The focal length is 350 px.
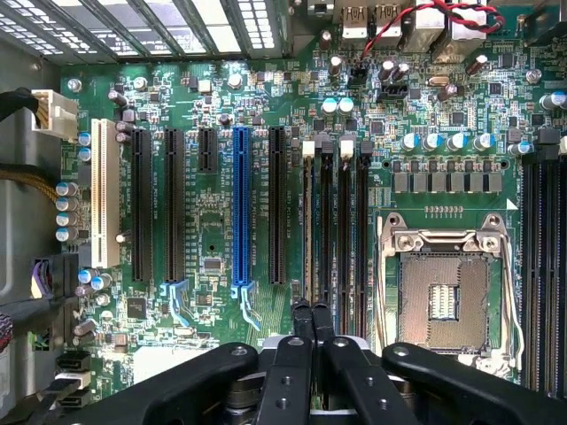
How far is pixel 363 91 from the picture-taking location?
203 mm

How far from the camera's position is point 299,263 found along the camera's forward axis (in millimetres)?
206

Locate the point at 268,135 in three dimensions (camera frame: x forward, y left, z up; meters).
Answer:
(0.200, 0.008, 0.047)

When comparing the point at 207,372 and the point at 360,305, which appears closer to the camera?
the point at 207,372

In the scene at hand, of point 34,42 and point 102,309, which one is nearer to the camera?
point 34,42

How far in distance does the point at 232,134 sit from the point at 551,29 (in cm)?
17.8

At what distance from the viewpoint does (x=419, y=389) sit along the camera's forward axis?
3.86 inches

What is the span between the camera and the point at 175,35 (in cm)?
18.4

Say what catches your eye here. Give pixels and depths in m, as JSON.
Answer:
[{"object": "ram", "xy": [308, 230], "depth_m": 0.202}, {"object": "square silver processor socket", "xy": [443, 292], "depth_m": 0.199}, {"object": "green motherboard", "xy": [221, 115], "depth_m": 0.206}, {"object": "white latch", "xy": [307, 149], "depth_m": 0.186}]

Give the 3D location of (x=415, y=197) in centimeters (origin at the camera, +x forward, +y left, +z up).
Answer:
(20.1, -7.7, 1.1)

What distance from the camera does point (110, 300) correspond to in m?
0.215

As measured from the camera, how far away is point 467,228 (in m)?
0.199

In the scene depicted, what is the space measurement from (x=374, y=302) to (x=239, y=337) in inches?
3.26

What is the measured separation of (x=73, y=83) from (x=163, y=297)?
0.143m

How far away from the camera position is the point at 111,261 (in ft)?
0.664

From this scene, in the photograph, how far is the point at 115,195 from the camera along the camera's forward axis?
0.207 m

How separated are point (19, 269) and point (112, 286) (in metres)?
0.049
